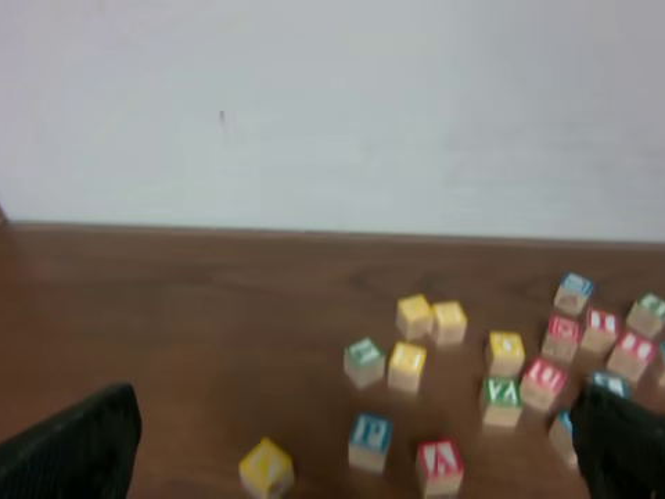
[request] Relative to the camera, is the point at (349, 270) nearer than the point at (408, 56)? Write 1 for yes and 0 for no.
[reply] 0
[request] Distance of the point at (42, 325) from the lens in cm?
[reply] 51.1cm
[request] Estimate the extra distance from the camera to the point at (299, 108) compared with the point at (32, 381). Give it in cm.
[reply] 8.2cm
[request] Is the point at (309, 40) nearer than 23cm to the camera or not? Write 1 for yes and 0 for no.
[reply] 0
[request] Estimate depth: the point at (190, 316). Give it in cm.
[reply] 51.6cm
